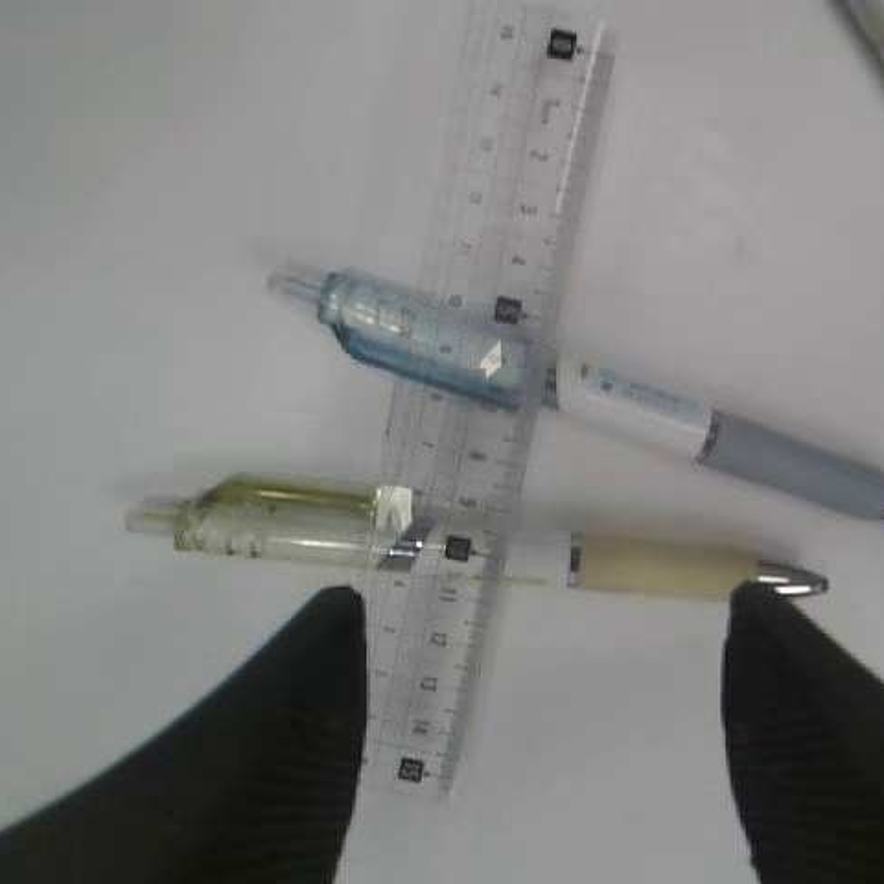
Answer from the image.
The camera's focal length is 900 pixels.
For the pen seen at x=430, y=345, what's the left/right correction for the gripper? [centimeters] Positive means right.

-2.3

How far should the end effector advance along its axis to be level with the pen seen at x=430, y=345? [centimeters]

7.5

